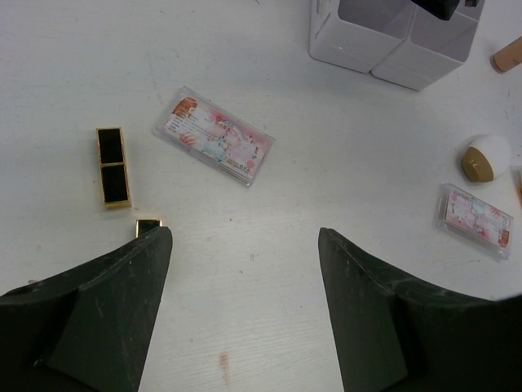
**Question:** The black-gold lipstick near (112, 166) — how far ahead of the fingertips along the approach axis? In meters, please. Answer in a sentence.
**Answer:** The gripper's remaining advance to be level with the black-gold lipstick near (112, 166) is 0.128 meters.

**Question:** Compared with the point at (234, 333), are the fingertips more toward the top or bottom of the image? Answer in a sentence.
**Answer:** The fingertips are nearer the top of the image than the point at (234, 333).

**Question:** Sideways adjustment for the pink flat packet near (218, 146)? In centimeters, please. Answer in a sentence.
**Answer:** Measured sideways from the fingers, the position of the pink flat packet near (218, 146) is 3.4 centimeters to the left.

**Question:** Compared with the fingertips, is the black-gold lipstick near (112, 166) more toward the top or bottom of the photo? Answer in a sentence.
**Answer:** The black-gold lipstick near (112, 166) is nearer the top of the photo than the fingertips.

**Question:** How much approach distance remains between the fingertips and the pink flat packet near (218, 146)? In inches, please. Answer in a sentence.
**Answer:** The approach-axis offset between the TCP and the pink flat packet near (218, 146) is 6.9 inches.

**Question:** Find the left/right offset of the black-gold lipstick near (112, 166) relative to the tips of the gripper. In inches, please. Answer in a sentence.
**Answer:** To line the gripper up with the black-gold lipstick near (112, 166), it needs to move 5.0 inches to the left.

